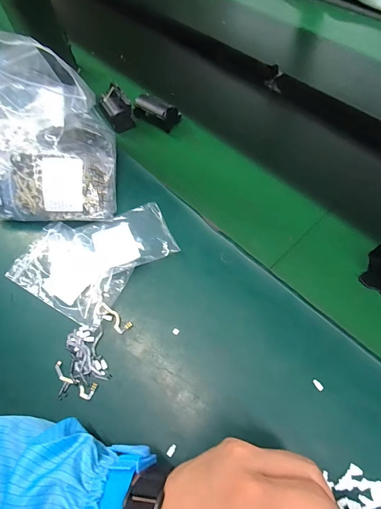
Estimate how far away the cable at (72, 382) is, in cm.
33.0
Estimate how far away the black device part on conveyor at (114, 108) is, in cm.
51.6
